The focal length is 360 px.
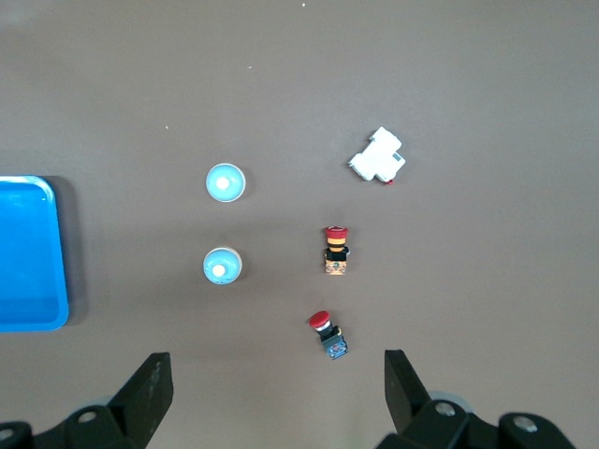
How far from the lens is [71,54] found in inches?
22.88

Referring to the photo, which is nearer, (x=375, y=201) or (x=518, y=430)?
(x=518, y=430)

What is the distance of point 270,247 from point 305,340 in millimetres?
179

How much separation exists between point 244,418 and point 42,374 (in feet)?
1.247

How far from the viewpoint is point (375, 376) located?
2.157ft

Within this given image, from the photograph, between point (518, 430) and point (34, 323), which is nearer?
point (518, 430)

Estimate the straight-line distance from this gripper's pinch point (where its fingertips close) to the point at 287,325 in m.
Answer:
0.495

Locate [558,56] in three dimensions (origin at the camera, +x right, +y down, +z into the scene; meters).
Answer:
(0.413, -0.273, 0.578)

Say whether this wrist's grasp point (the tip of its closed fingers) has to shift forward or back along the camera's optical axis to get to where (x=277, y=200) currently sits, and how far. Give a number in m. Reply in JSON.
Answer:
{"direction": "forward", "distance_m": 0.450}

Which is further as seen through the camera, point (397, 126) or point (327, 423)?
point (327, 423)

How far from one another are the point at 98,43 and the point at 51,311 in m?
0.464

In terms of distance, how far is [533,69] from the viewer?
1.907 ft

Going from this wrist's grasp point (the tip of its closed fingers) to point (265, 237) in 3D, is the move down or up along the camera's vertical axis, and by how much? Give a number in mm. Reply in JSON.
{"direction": "up", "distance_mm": 41}

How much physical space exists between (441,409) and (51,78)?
723 mm

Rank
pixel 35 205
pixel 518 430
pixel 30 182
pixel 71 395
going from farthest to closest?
pixel 71 395 > pixel 35 205 > pixel 30 182 > pixel 518 430

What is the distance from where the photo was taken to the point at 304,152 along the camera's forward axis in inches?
23.70

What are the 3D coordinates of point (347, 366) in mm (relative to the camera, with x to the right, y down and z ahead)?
(83, 254, 655)

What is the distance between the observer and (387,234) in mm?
620

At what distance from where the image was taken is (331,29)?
574 millimetres

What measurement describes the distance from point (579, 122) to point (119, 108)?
761 millimetres

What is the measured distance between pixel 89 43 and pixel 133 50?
7.1 centimetres

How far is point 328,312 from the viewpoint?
0.640 m

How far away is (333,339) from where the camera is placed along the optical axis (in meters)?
0.619

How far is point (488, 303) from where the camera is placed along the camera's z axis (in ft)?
2.089

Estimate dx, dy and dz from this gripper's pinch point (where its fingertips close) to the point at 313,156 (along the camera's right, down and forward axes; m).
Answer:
(0.029, -0.175, 0.439)

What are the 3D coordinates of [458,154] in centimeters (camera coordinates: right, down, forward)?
(26.0, -11.9, 60.1)

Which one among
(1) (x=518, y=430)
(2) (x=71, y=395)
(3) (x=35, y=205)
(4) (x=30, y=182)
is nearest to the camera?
(1) (x=518, y=430)
